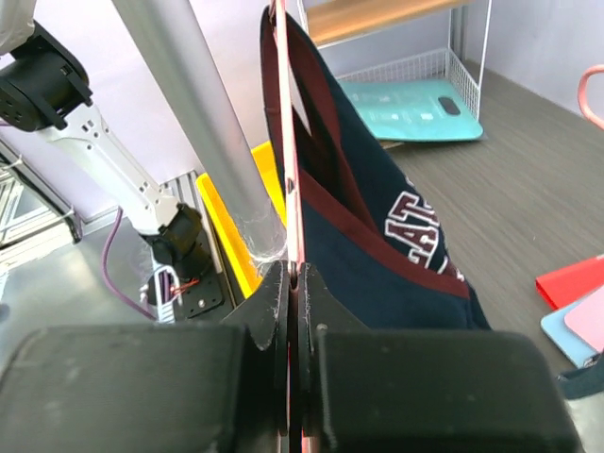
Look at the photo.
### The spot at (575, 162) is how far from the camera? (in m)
0.626 m

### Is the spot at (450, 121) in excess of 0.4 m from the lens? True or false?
True

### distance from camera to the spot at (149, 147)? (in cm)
83.3 cm

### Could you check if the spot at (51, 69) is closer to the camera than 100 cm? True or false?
True

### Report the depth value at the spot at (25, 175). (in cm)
74.0 cm

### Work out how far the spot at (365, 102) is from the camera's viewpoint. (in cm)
79.1 cm

